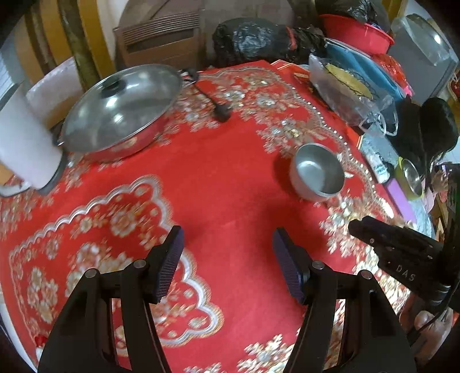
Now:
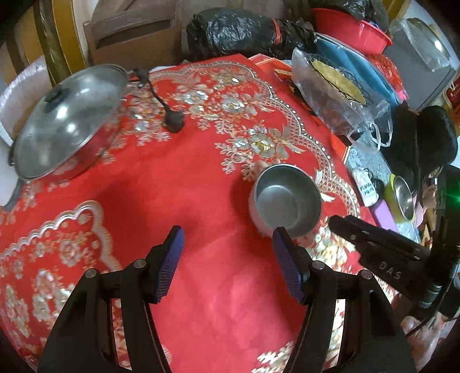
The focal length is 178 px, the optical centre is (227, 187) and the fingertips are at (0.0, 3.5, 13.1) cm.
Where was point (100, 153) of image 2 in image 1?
[157, 136]
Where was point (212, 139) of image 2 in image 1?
[253, 127]
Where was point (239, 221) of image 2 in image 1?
[281, 190]
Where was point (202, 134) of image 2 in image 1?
[244, 124]
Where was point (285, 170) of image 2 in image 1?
[316, 147]
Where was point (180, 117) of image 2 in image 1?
[226, 110]
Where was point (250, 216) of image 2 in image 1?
[290, 185]
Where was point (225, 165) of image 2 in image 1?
[266, 147]
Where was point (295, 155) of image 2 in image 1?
[318, 141]
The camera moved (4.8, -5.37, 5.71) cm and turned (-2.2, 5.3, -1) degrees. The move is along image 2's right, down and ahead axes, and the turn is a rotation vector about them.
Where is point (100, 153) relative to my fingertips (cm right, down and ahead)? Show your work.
Match in image 1: (157, 136)
Lens distortion: too large to triangulate
Depth by eye: about 22.9 cm
Right of the camera: about -20.5 cm
Down from the camera: about -5.6 cm
From the fingertips = (right, down, depth) - fingertips = (-20.5, -5.6, 22.9) - (0.0, 3.5, 13.1) = (-20.5, -9.1, 9.8) cm
Between the fingers? no
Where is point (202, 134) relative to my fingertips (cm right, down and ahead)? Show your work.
Match in image 1: (244, 124)
Lens distortion: too large to triangulate
Depth by eye: about 28.6 cm
Right of the camera: about -4.3 cm
Down from the camera: about -8.9 cm
From the fingertips = (right, down, depth) - fingertips = (-4.3, -8.9, 28.6) - (0.0, 3.5, 13.1) = (-4.3, -12.4, 15.5) cm
Between the fingers? no
